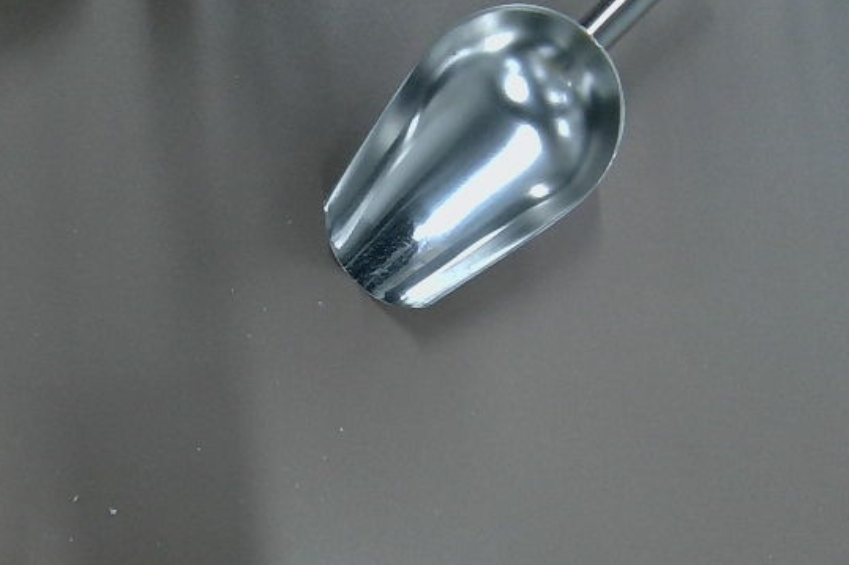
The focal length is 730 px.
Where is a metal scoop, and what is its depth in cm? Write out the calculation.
Location: (480, 150)
Opposite edges: (437, 44), (596, 185)
Span in the image = sqrt((596 - 437)^2 + (185 - 44)^2) = 213 px
Physical span ≈ 9.6 cm
Depth = focal length * physical span / span in the image = 730 * 9.6 / 213 = 32.9 cm
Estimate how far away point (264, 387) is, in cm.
36.0
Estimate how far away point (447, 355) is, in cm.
36.0
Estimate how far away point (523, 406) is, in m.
0.36
